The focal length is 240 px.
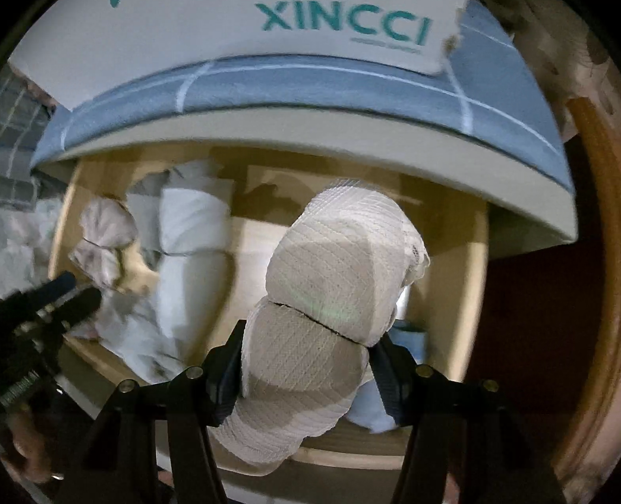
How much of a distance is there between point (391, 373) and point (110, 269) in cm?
25.6

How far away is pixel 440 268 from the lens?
0.18 metres

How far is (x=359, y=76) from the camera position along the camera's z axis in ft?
0.22

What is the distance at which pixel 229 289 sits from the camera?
0.20 metres

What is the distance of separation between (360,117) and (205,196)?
0.12m

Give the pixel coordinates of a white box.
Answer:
[231, 42]

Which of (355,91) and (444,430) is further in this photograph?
(355,91)

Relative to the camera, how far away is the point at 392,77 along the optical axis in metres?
0.07

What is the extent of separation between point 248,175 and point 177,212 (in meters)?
0.09

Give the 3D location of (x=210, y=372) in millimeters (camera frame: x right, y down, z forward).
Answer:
(-33, 39, 68)

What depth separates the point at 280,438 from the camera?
72 millimetres

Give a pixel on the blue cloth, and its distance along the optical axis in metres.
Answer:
(310,93), 0.068 metres

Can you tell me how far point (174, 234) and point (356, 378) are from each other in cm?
15.0

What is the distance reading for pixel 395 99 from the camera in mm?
66

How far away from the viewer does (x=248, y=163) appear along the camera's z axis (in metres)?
0.22

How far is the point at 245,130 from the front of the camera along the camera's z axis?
74 mm

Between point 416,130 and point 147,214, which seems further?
point 147,214

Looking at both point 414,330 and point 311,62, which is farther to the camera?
point 414,330

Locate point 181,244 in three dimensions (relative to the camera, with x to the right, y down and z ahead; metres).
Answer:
(-0.092, -0.006, 0.157)
